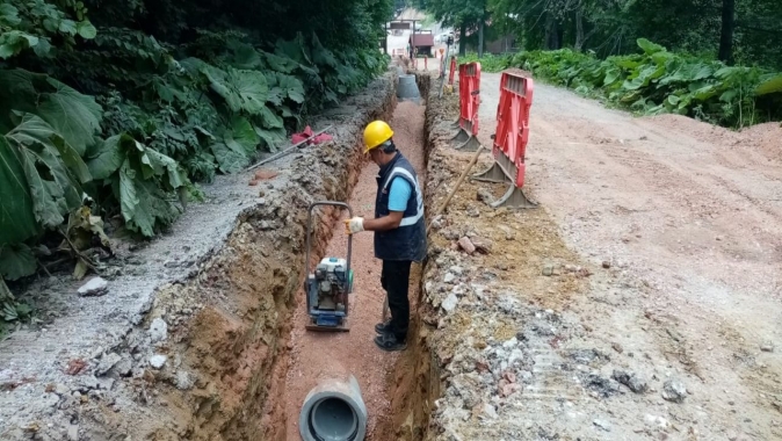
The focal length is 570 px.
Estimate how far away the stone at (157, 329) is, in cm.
334.6
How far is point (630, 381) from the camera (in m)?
3.080
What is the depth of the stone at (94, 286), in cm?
362.7
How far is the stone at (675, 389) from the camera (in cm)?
300.2
